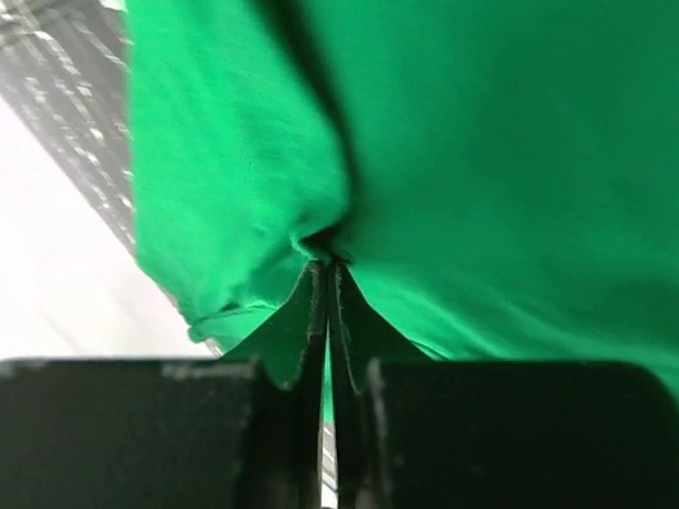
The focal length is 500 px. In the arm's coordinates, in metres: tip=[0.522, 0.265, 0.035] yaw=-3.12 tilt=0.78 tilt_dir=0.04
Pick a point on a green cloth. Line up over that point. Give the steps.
Green cloth: at (483, 84)
Spot straight below the gripper: (353, 250)
Gap right in the image ≈ 0.025 m
Gap up in the image ≈ 0.071 m
Image right, in the arm's axes = (cos(yaw), sin(yaw)) = (cos(-3.12), sin(-3.12)) = (-1.000, -0.022)
Image up, in the arm's axes = (-sin(yaw), cos(yaw)) = (0.022, -1.000)
Move = gap right * image right + gap up * image up = 0.025 * (-1.000, -0.022) + 0.071 * (0.022, -1.000) = (-0.023, -0.072) m
Target = tip + move = (0.522, 0.265) + (-0.023, -0.072) = (0.499, 0.193) m
Distance to move = sqrt((-0.023)^2 + (-0.072)^2) = 0.076 m
Lined up already (within 0.02 m)? 0.076 >= 0.02, so no
